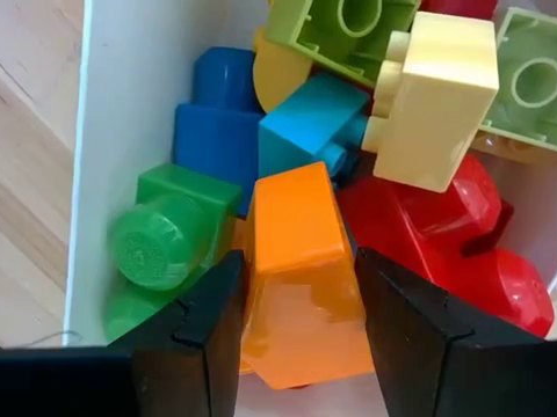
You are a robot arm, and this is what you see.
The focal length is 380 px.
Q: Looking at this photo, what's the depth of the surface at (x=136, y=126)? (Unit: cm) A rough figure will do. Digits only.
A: 11
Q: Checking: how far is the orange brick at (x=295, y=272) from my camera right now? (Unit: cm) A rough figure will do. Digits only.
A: 9
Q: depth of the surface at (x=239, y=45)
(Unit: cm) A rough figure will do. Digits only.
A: 15
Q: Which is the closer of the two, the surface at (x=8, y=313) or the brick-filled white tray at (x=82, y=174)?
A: brick-filled white tray at (x=82, y=174)
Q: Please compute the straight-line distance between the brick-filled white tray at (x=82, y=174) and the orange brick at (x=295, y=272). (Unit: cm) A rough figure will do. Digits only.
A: 6
